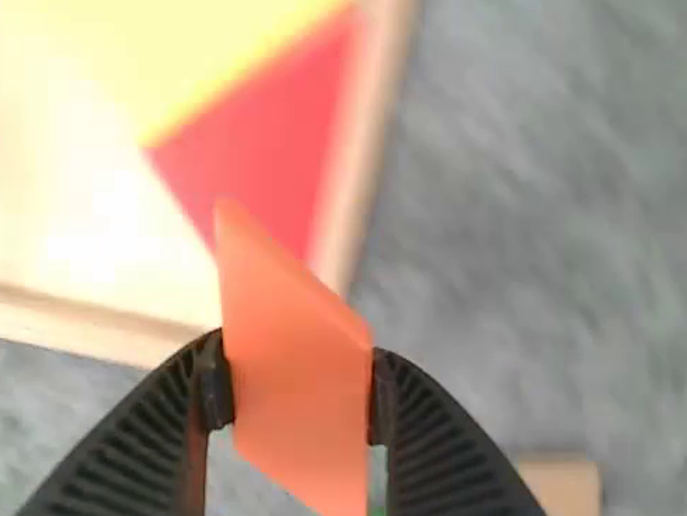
Prompt: Which sits closer to the camera, the red triangle located at (248, 161) or the orange parallelogram located at (290, 393), in this frame?
Response: The orange parallelogram

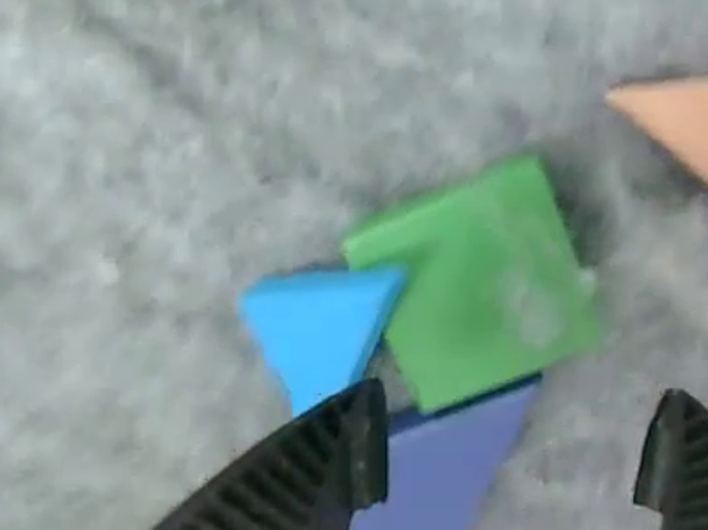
Prompt: Which sits closer to the camera, the spot at (380, 470) or the spot at (27, 298), in this frame?
Response: The spot at (380, 470)

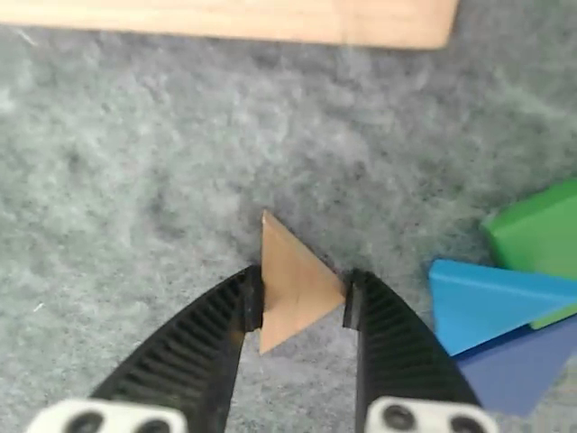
Prompt: Which sits closer to the camera, the spot at (127, 212) or the spot at (306, 60), in this frame?
Response: The spot at (306, 60)

